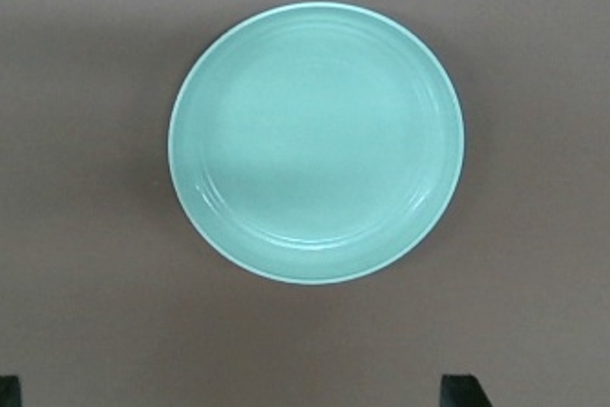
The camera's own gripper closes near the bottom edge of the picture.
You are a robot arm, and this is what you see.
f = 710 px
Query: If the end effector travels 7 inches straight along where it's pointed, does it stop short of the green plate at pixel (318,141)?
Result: yes
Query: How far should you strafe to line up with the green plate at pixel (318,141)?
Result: right 3.8 centimetres
